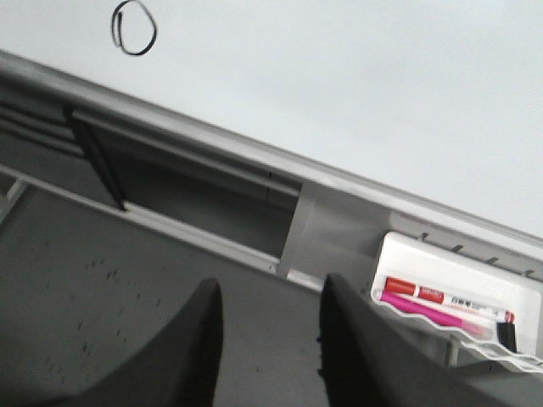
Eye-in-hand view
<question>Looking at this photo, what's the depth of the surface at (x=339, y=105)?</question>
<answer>33.2 cm.</answer>
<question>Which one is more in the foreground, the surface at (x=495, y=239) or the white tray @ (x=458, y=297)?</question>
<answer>The surface at (x=495, y=239).</answer>
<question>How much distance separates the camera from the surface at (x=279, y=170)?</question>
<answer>37.6 cm.</answer>
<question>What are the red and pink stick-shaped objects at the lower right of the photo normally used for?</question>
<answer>They look like markers, which are normally used for writing or drawing.</answer>
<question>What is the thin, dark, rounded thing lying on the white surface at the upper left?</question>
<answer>A small loop, like a ring or band</answer>
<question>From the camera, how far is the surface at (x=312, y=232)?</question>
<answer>55.8 cm.</answer>
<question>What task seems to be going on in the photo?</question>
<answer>Possibly picking up the small dark loop</answer>
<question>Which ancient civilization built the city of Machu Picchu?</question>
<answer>The Inca civilization built Machu Picchu.</answer>
